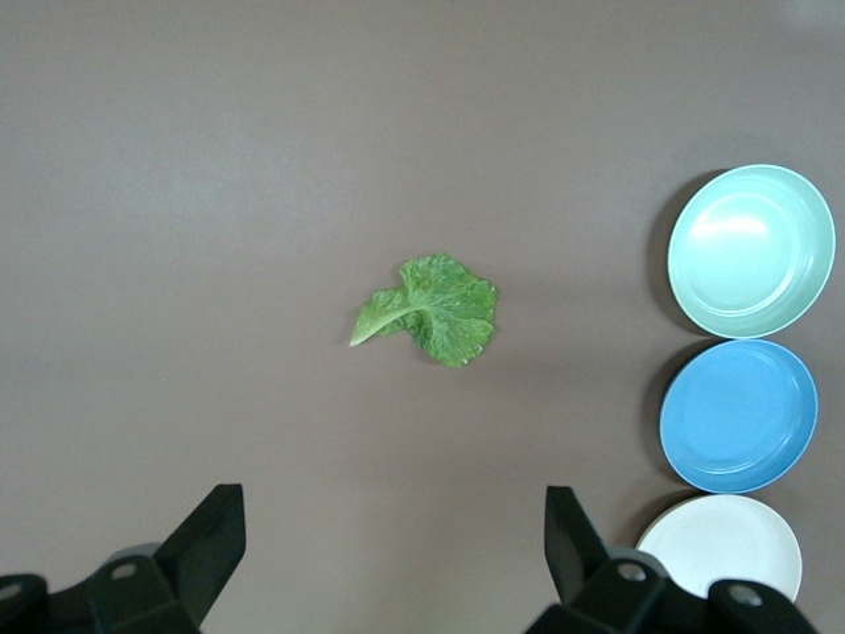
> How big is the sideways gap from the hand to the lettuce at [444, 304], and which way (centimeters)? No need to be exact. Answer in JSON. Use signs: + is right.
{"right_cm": 3}
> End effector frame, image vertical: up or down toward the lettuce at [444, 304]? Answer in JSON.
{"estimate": "up"}
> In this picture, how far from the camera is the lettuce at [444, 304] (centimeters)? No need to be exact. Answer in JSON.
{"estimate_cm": 58}
